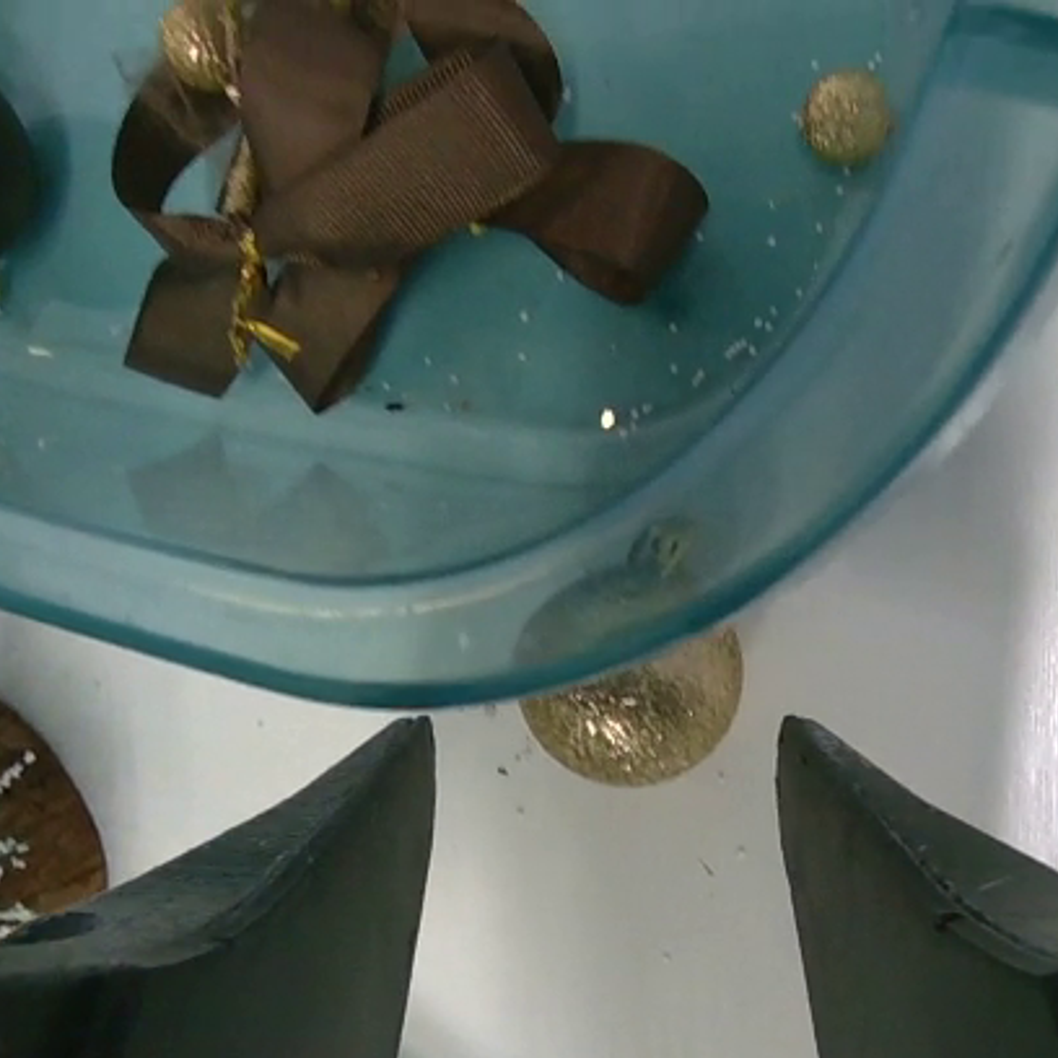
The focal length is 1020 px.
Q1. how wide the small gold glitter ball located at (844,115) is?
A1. 1.3 centimeters

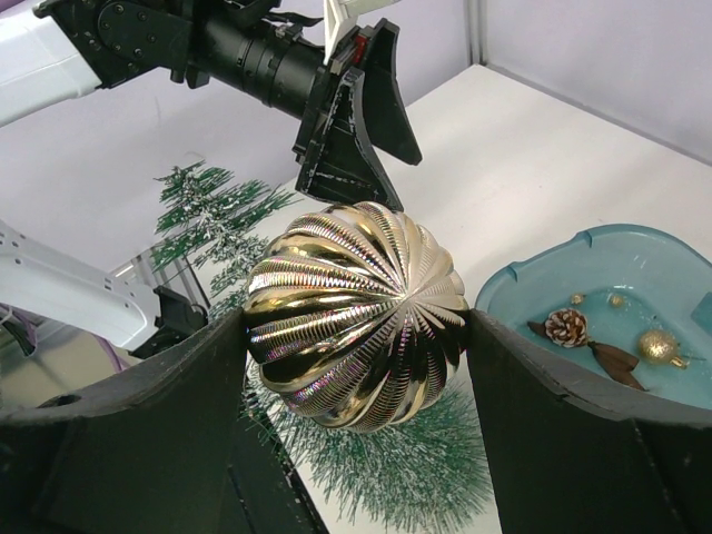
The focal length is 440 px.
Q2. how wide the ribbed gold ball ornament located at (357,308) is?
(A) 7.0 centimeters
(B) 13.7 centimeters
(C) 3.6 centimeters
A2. (A) 7.0 centimeters

